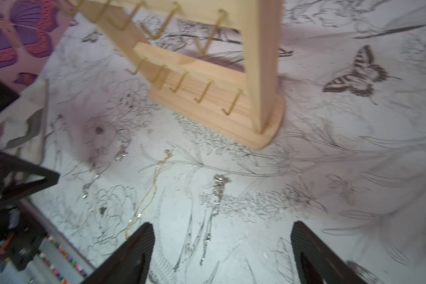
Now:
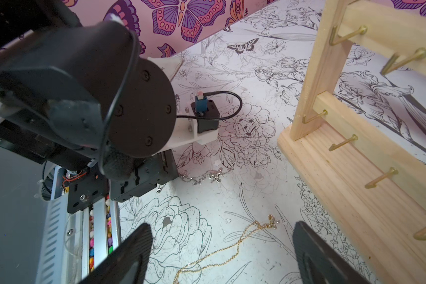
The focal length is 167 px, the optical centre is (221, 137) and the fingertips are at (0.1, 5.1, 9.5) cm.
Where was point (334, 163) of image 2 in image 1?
[187, 87]
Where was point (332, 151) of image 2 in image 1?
[183, 79]
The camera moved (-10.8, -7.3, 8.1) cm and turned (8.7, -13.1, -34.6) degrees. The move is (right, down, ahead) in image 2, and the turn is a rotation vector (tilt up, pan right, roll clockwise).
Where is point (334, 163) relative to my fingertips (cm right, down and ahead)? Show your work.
Same point in image 1: (187, 87)
Lens distortion: small
With the camera's turn undone = (187, 87) rotated by (-8.7, 13.1, 34.6) degrees = (250, 113)
Parallax in x = 250 − 334 = -84 px
Pixels from centre = 250 − 221 = 29 px
Depth = (focal length × move right − pixels from centre × move ahead) / parallax = (167 × (-10.8) − 29 × 8.1) / (-84) = (-1803.6 − 234.9) / (-84) = -2038.5 / (-84) = 24.3 cm
Right of the camera ≈ 16.4 cm
Down from the camera ≈ 3.6 cm
From the fingertips = (right, down, depth) − fingertips = (16.4, 3.6, 24.3) − (0.1, 5.1, 9.5) = (16.3, -1.5, 14.8) cm
If I closed now, would that point be between the fingertips? no
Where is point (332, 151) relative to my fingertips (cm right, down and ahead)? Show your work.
Same point in image 1: (183, 79)
Lens distortion: small
With the camera's turn undone = (183, 79) rotated by (-8.7, 13.1, 34.6) degrees = (251, 105)
Parallax in x = 251 − 332 = -81 px
Pixels from centre = 251 − 221 = 30 px
Depth = (focal length × move right − pixels from centre × move ahead) / parallax = (167 × (-10.8) − 30 × 8.1) / (-81) = (-1803.6 − 243) / (-81) = -2046.6 / (-81) = 25.3 cm
Right of the camera ≈ 17.0 cm
Down from the camera ≈ 2.0 cm
From the fingertips = (right, down, depth) − fingertips = (17.0, 2.0, 25.3) − (0.1, 5.1, 9.5) = (16.9, -3.1, 15.8) cm
If I closed now, would that point be between the fingertips? no
